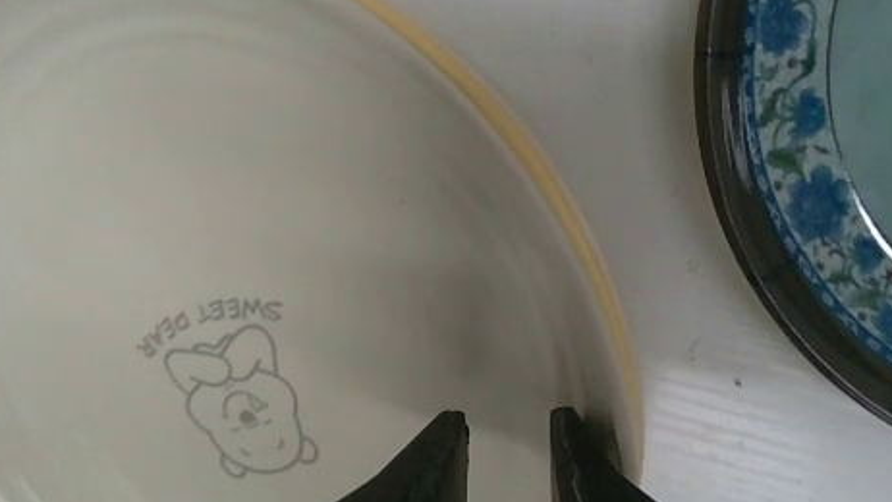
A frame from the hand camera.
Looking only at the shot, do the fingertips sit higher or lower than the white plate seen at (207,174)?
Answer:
The fingertips are lower in the shot.
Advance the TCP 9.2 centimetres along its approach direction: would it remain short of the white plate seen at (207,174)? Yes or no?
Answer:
no
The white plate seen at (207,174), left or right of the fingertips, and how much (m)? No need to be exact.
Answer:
Best guess: 0.07 metres left.
